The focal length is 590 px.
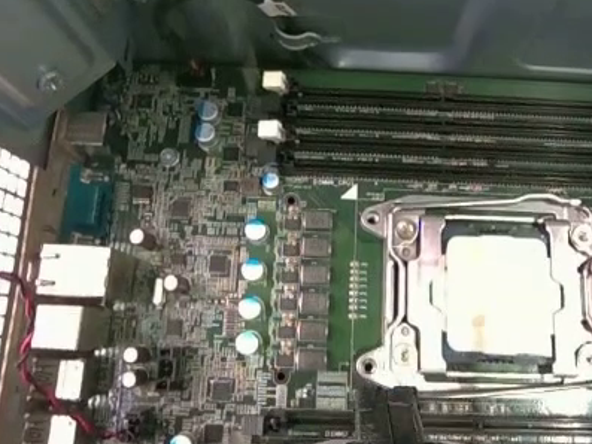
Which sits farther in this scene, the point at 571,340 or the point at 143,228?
the point at 143,228

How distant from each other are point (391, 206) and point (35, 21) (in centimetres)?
13.9

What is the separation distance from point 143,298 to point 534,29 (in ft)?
0.59

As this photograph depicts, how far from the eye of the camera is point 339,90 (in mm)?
242

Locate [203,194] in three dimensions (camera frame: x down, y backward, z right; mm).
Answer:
(-11, -240, -36)

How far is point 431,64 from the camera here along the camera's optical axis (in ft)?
0.79

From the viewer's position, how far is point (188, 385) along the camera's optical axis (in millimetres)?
227

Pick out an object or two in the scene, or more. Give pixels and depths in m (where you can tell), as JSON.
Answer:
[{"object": "cpu", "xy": [495, 294], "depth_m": 0.219}, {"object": "red wire", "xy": [26, 356]}, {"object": "green circuit board", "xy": [221, 306], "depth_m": 0.232}]

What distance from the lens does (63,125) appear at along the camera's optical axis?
8.66 inches

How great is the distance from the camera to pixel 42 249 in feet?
0.68

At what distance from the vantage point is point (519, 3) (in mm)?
193

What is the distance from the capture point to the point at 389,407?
14.3 cm

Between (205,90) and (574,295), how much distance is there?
170 millimetres

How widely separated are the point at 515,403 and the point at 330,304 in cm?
7.8

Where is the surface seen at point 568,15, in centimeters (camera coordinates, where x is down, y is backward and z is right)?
(-7.3, -19.6, 9.6)

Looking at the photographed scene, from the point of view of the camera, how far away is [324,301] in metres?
0.22

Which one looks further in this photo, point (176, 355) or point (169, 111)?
point (169, 111)

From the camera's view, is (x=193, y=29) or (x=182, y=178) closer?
(x=193, y=29)
